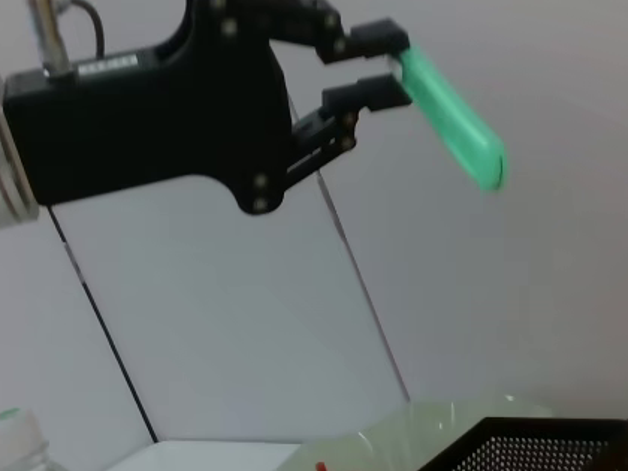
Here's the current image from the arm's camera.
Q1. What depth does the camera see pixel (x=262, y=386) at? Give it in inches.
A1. I'd say 31.0 inches.

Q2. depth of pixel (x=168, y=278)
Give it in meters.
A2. The camera is 0.829 meters from pixel (x=168, y=278).

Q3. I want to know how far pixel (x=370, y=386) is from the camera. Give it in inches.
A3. It's roughly 26.8 inches from the lens.

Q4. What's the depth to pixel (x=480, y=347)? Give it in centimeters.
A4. Looks like 57.9 centimeters.

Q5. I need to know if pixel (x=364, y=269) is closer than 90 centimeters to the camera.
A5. yes

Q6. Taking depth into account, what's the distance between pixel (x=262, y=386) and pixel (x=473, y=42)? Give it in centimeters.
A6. I get 39.7 centimeters.

